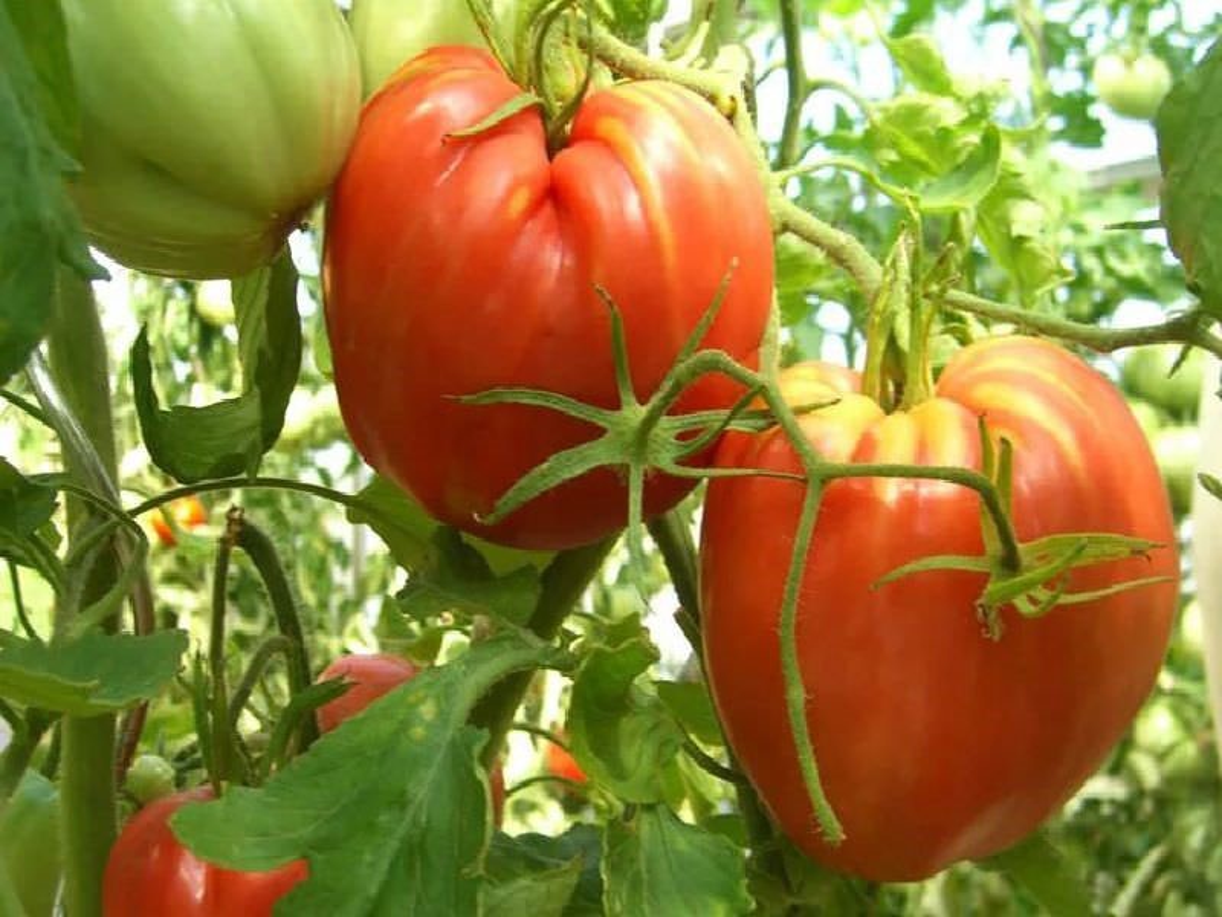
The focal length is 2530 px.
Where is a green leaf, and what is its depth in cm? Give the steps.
Pixel: (242, 414)
Edges: (171, 476), (294, 268)
Span in the image = √((294 - 171)² + (476 - 268)²) = 242 px
True span ≈ 5.1 cm
Depth = focal length · true span / span in the image = 2530 · 5.1 / 242 = 53.3 cm
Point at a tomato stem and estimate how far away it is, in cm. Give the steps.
Pixel: (217, 661)
Edges: (217, 795), (229, 511)
Span in the image = √((229 - 217)² + (795 - 511)²) = 284 px
True span ≈ 6.2 cm
Depth = focal length · true span / span in the image = 2530 · 6.2 / 284 = 55.2 cm
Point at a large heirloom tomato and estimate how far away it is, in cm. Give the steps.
Pixel: (921, 635)
Edges: (825, 859), (1054, 346)
Span in the image = √((1054 - 825)² + (859 - 346)²) = 562 px
True span ≈ 11.0 cm
Depth = focal length · true span / span in the image = 2530 · 11.0 / 562 = 49.5 cm
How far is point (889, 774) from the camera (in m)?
0.49
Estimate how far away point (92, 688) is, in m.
0.46
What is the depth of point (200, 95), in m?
0.47
